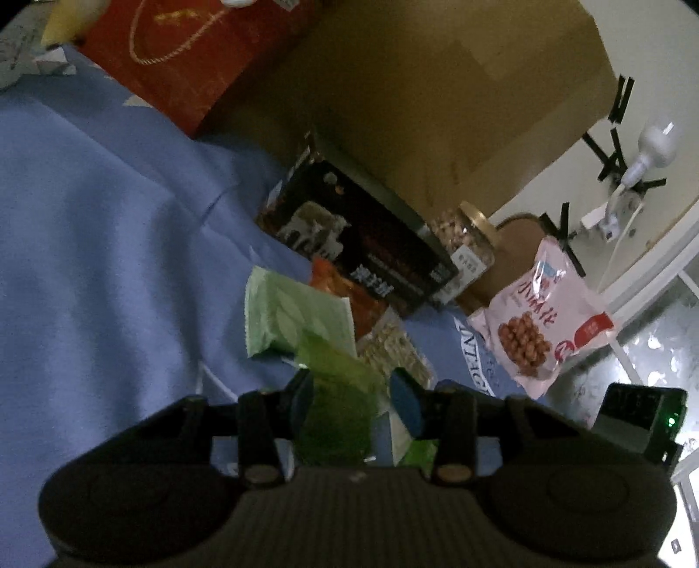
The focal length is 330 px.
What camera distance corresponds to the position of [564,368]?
692 mm

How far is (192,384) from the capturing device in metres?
0.134

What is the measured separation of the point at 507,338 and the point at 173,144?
57.4cm

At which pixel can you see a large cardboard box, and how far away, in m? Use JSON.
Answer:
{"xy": [437, 88], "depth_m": 0.369}

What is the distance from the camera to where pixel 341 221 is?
0.903ft

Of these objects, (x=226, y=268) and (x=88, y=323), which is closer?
(x=88, y=323)

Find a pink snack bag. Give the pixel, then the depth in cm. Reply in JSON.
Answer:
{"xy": [542, 319], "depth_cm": 50.6}

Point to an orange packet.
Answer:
[350, 293]

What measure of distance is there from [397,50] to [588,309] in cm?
52.9

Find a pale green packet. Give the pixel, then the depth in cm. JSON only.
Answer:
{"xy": [293, 319], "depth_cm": 19.5}

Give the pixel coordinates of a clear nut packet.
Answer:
(393, 350)

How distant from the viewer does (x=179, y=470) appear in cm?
5.4

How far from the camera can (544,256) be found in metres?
0.515

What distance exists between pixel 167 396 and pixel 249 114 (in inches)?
15.21

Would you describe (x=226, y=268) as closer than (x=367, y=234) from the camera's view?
Yes

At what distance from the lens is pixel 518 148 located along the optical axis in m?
0.426

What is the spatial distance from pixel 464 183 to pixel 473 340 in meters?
0.248

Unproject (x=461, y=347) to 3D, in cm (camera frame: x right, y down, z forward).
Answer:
(15.1, 7.2, 45.4)

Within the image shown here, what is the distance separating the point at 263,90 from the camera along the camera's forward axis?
35.4 centimetres

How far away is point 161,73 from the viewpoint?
0.723ft

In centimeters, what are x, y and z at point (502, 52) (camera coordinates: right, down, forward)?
(20.3, -34.7, 32.4)

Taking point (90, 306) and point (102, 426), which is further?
point (90, 306)

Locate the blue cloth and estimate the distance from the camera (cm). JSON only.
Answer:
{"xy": [109, 245], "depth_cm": 13.7}
